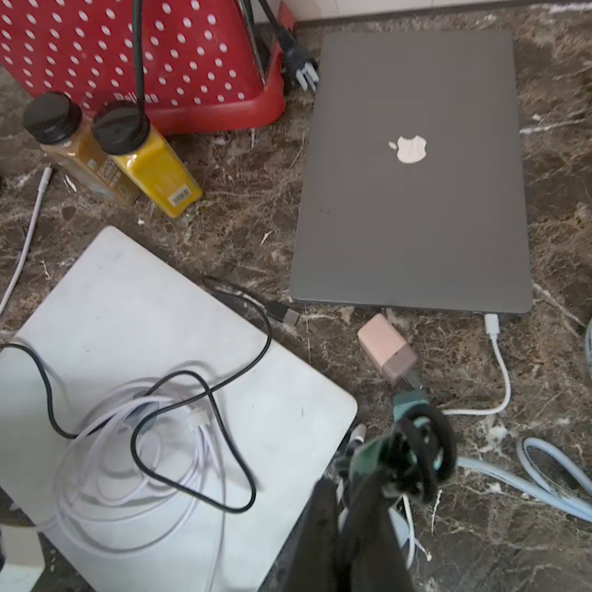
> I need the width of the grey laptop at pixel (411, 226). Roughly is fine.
210 mm.
